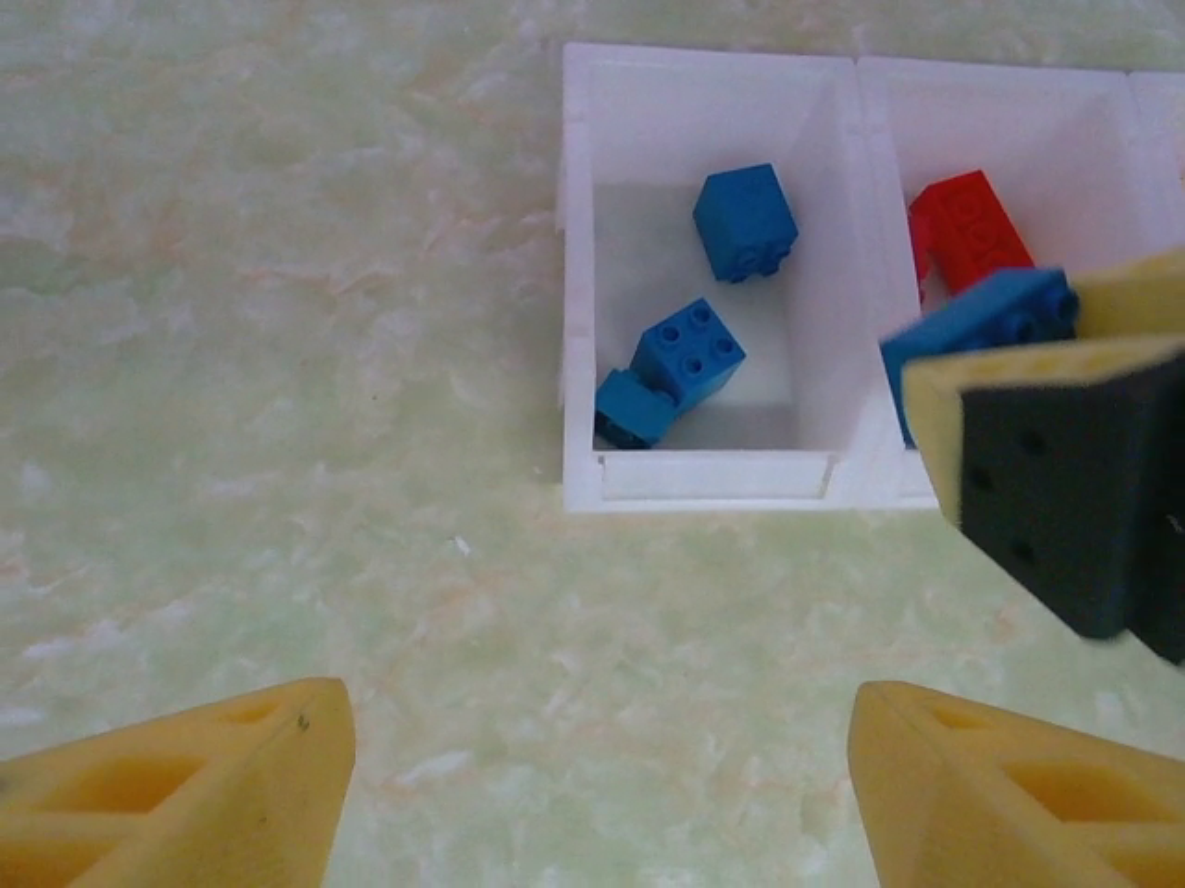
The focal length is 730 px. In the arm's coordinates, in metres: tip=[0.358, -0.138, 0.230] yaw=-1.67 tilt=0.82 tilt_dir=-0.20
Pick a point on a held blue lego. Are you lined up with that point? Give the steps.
Held blue lego: at (972, 332)
Going straight down, the gripper lands at: (545, 672)
Offset right in the image ≈ 0.096 m
Offset up in the image ≈ 0.080 m
Image right, in the arm's axes = (cos(yaw), sin(yaw)) = (cos(-1.67), sin(-1.67)) = (-0.099, -0.995)
Image up, in the arm's axes = (-sin(yaw), cos(yaw)) = (0.995, -0.099)
Move = offset right · image right + offset up · image up = 0.096 · (-0.099, -0.995) + 0.080 · (0.995, -0.099) = (0.070, -0.103) m
Target = tip + move = (0.358, -0.138) + (0.070, -0.103) = (0.428, -0.241) m
Distance to move = √(0.070² + (-0.103)²) = 0.125 m
Lined up (within 0.02 m)? 0.125 ≥ 0.02, so no
